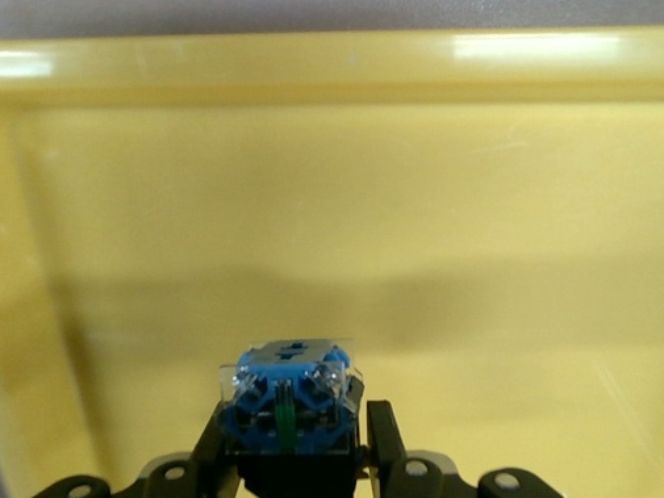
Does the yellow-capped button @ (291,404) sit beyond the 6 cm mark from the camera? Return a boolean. True
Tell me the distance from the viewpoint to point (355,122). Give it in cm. 17.7 cm
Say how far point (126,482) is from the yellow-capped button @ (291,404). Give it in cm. 17.3 cm
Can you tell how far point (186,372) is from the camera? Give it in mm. 225 mm
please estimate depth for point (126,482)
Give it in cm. 25.5 cm
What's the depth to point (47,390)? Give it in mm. 225 mm
